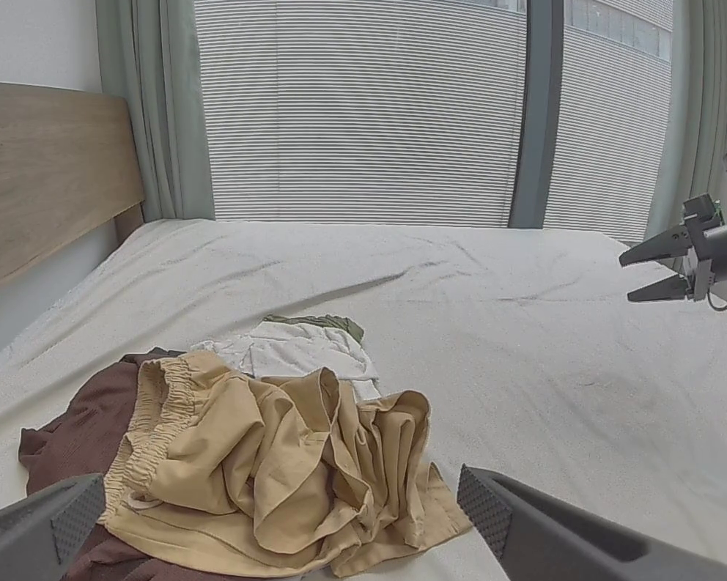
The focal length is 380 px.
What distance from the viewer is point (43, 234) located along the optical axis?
0.632 m

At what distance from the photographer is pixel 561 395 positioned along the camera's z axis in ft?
1.879

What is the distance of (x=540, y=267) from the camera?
1111 millimetres

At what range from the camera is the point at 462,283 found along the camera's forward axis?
3.104 feet

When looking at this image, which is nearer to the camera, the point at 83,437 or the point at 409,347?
the point at 83,437

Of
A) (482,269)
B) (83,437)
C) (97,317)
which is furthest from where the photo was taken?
(482,269)

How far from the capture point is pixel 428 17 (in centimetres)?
133.4

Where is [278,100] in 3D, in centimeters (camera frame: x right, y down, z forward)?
(-30.3, -73.6, 133.7)

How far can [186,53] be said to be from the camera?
1043 mm

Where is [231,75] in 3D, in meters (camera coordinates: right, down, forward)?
(-0.470, -0.825, 1.260)

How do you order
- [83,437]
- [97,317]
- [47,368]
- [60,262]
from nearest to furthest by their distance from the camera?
[83,437]
[47,368]
[97,317]
[60,262]

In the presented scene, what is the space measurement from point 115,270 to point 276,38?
1059mm

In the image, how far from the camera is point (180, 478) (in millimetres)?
258

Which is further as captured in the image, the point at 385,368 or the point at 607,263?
the point at 607,263

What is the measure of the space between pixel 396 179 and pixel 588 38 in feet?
3.556

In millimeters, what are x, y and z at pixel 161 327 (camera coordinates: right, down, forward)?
(-358, 67, 613)

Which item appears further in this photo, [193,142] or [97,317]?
[193,142]

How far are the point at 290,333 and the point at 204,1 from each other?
135.0cm

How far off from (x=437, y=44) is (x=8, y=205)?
1552 mm

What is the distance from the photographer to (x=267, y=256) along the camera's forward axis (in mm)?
993

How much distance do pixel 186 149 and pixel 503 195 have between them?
52.95 inches

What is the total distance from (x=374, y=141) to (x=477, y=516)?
5.021 ft

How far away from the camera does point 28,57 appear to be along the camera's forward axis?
1.958ft
